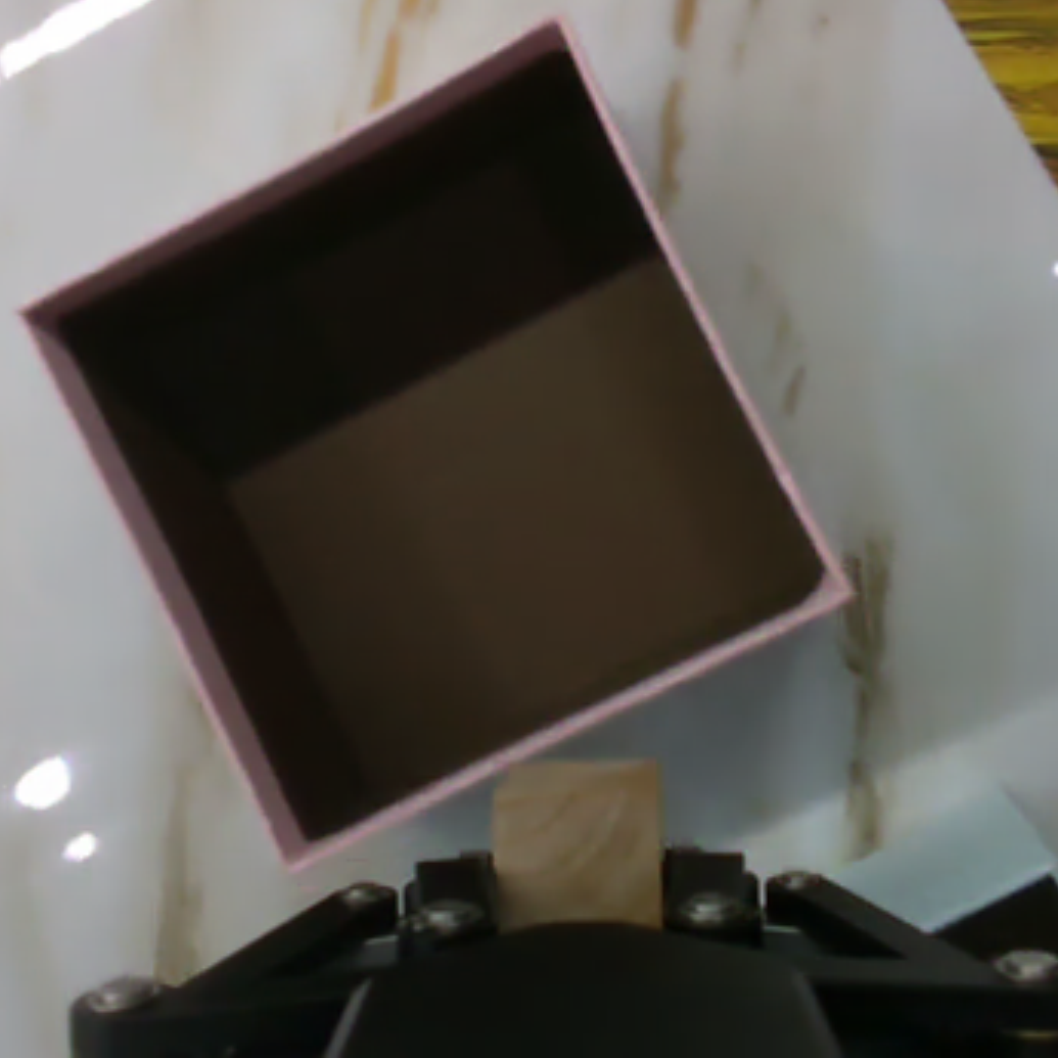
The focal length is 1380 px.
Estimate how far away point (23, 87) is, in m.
0.394
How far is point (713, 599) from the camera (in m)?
0.372
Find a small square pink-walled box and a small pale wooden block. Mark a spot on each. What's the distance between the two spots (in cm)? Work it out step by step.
Small square pink-walled box: at (433, 455), depth ≈ 38.0 cm
Small pale wooden block: at (578, 811), depth ≈ 14.6 cm
Gap across the image ≈ 6.2 cm
Depth gap = 38.0 - 14.6 = 23.4 cm
Total distance = sqrt(gap across the image^2 + depth gap^2) = sqrt(6.2^2 + 23.4^2) = 24.2 cm
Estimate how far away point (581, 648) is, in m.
0.376
